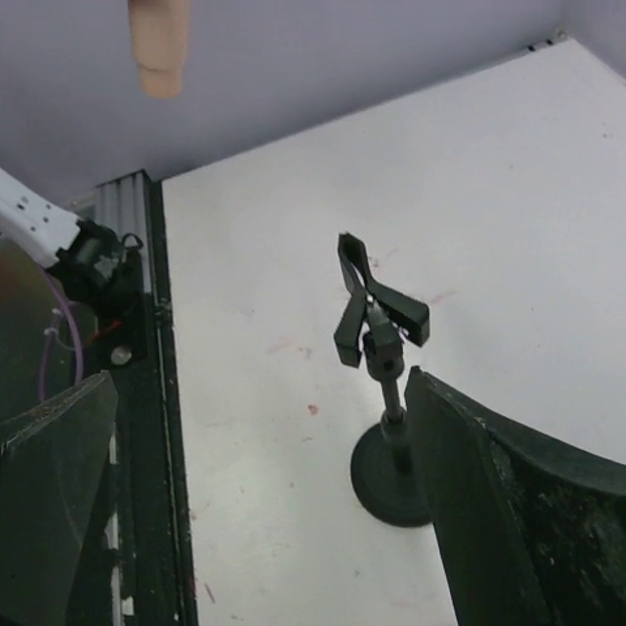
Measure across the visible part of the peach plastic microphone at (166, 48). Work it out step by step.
Real span ~ 2.8 cm
Endpoints: (132, 48), (185, 48)
Span in pixels = 185 - 132 = 53 px
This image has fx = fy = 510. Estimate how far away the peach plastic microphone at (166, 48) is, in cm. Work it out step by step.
Distance = focal length * real span / span in pixels = 510 * 2.8 / 53 = 26.9 cm
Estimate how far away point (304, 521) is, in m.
0.518
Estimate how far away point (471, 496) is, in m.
0.101
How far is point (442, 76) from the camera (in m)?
0.876
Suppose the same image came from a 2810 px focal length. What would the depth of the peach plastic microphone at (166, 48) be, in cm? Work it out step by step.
Distance = focal length * real span / span in pixels = 2810 * 2.8 / 53 = 148.5 cm
